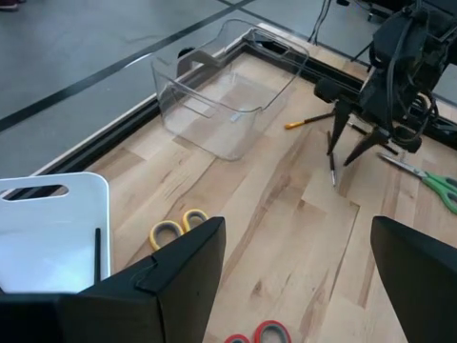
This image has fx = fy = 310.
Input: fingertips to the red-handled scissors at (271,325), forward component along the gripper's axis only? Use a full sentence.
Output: The red-handled scissors at (271,325) lies ahead of the gripper tips, along the gripper axis, by 16.0 centimeters.
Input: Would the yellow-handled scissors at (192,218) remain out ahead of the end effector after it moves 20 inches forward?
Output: No
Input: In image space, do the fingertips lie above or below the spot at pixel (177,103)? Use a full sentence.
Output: The fingertips appear below the spot at pixel (177,103) in the picture.
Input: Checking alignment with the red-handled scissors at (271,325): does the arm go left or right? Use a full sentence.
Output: To center on the red-handled scissors at (271,325), the arm must translate left.
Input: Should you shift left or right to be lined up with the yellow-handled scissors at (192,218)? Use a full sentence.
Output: From the hand's current position, the yellow-handled scissors at (192,218) is to the left.
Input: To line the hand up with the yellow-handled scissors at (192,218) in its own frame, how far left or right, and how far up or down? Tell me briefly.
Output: Move 11.4 centimeters to the left and 13.3 centimeters down.
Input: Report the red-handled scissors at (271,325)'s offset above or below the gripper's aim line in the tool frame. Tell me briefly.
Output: Move the gripper 21.1 centimeters down.
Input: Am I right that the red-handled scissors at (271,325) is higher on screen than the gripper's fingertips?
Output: No.
